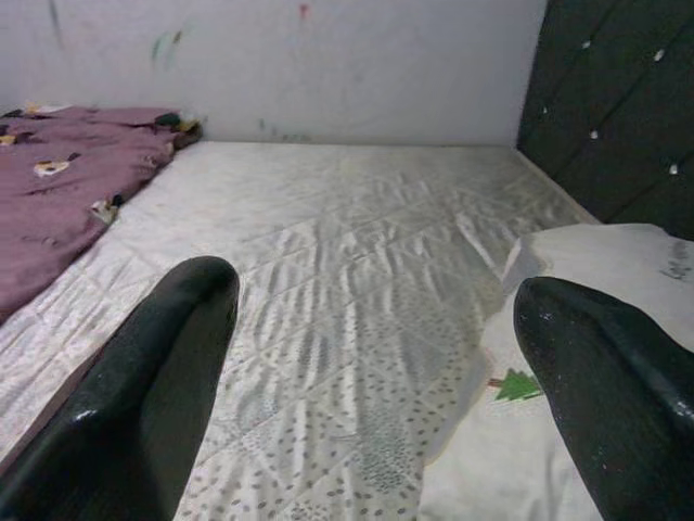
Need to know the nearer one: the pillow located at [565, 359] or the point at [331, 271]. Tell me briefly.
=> The pillow located at [565, 359] sits closer.
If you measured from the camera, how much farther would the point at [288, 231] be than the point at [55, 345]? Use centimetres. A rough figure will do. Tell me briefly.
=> Looks like 31 cm.
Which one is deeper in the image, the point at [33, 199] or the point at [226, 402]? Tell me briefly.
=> Farther: the point at [33, 199]
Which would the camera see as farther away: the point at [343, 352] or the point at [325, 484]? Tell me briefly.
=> The point at [343, 352] is deeper.
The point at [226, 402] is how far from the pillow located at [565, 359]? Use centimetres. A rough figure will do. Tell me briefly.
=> 53 cm
